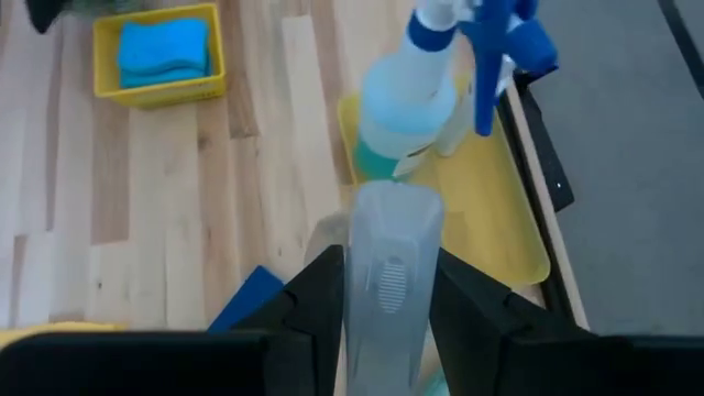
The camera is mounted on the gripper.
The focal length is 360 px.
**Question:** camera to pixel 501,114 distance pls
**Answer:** I'd estimate 19.0 in.

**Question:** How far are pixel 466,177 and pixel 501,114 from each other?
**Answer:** 3.9 in

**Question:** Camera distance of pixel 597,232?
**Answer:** It's about 50.9 in away.

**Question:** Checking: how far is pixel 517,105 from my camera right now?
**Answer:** The camera is 19.5 in from pixel 517,105.

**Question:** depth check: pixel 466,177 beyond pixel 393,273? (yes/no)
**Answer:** Yes.

